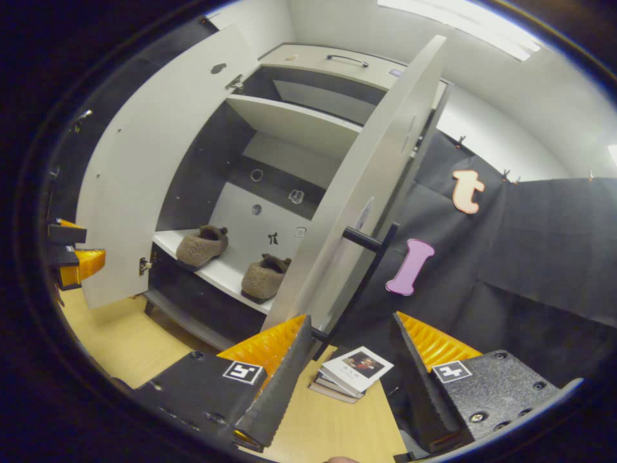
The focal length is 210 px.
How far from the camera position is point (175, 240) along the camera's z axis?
1.590 feet

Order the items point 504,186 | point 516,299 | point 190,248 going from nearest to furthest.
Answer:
point 190,248
point 516,299
point 504,186

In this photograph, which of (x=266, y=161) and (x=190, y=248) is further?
(x=266, y=161)

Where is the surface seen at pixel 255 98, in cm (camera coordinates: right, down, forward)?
(-14.9, -36.2, 39.0)

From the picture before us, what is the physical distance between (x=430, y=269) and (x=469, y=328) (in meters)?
0.392

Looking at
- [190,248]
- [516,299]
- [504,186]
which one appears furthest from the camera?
[504,186]

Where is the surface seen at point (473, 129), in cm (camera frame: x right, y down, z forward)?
(82.1, -63.1, 68.6)

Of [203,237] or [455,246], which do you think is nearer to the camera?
[203,237]

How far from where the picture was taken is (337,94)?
462 mm

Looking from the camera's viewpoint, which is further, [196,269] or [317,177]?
[317,177]

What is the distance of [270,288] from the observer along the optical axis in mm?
410

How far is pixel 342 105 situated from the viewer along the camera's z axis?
0.516m

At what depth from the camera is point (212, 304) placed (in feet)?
1.880

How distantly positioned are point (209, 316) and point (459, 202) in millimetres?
1049

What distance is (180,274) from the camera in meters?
0.626

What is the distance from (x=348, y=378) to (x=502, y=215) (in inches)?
39.02

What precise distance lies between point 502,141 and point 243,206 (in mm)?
1357

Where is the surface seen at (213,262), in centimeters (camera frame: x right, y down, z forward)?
(-24.9, 8.8, 49.1)

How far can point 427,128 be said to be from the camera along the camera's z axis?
0.939 feet

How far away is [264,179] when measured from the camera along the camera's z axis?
0.680m

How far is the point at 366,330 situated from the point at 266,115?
102.8 cm

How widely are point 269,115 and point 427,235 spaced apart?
0.772 metres

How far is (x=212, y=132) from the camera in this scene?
470 millimetres
